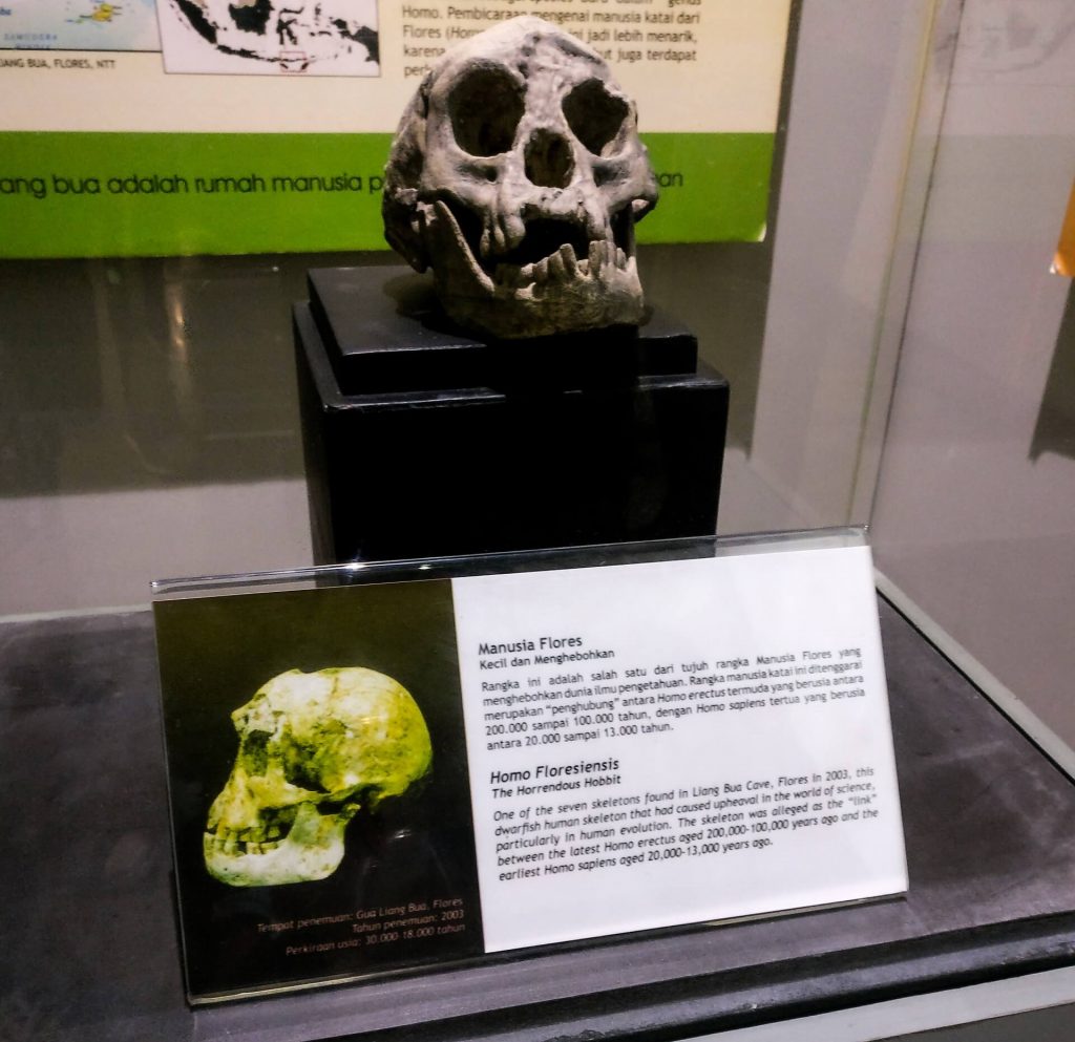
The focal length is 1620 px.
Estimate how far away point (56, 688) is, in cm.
79.4
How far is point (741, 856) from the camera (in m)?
0.626
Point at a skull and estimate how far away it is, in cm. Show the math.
Location: (523, 184)
Opposite edges: (497, 26), (548, 332)
Span in the image = sqrt((548 - 497)^2 + (332 - 26)^2) = 310 px
Real span: about 12.8 cm
Depth = focal length * real span / span in the image = 1620 * 12.8 / 310 = 66.9 cm
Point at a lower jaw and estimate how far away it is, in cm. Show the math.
Location: (542, 305)
Opposite edges: (441, 303), (643, 305)
Span in the image = sqrt((643 - 441)^2 + (305 - 303)^2) = 202 px
Real span: about 8.3 cm
Depth = focal length * real span / span in the image = 1620 * 8.3 / 202 = 66.6 cm
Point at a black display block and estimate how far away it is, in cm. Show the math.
Location: (494, 427)
Opposite edges: (301, 402), (720, 456)
Span in the image = sqrt((720 - 301)^2 + (456 - 402)^2) = 422 px
Real span: about 18.3 cm
Depth = focal length * real span / span in the image = 1620 * 18.3 / 422 = 70.3 cm
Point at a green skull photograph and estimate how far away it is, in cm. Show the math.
Location: (316, 784)
Opposite edges: (307, 591), (325, 981)
Span in the image = sqrt((325 - 307)^2 + (981 - 591)^2) = 390 px
Real span: about 14.5 cm
Depth = focal length * real span / span in the image = 1620 * 14.5 / 390 = 60.2 cm
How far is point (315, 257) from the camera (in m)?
0.873
